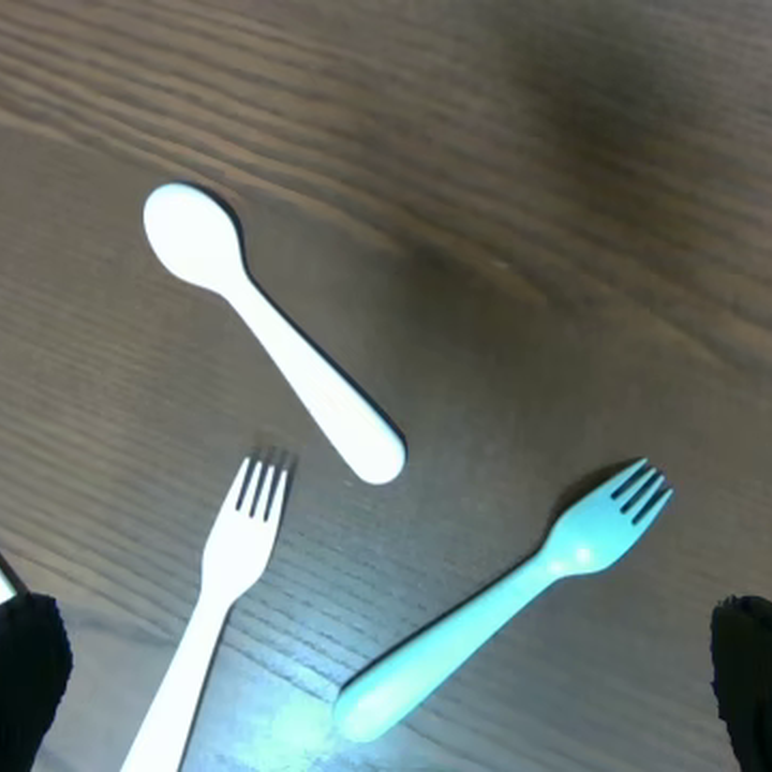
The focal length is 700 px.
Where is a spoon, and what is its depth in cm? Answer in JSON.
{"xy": [191, 228], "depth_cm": 29.6}
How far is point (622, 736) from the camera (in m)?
0.265
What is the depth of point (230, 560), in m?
0.280
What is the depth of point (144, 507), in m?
0.287
